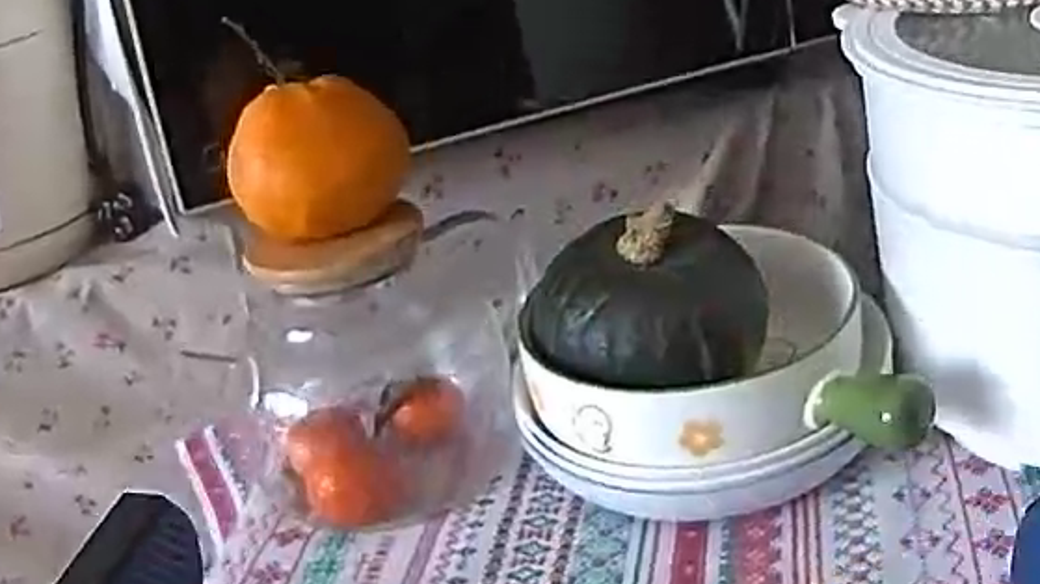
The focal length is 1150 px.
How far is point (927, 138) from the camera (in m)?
0.428
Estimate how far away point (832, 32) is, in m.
0.694
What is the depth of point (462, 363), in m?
0.534
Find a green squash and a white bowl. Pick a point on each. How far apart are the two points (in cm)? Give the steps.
Green squash: at (652, 300), depth: about 46.0 cm
White bowl: at (713, 426), depth: about 43.6 cm
Difference in the image plane: about 5.2 cm
Depth difference = 46.0 - 43.6 = 2.4 cm
Distance = sqrt(difference in the image plane^2 + depth difference^2) = sqrt(5.2^2 + 2.4^2) = 5.7 cm
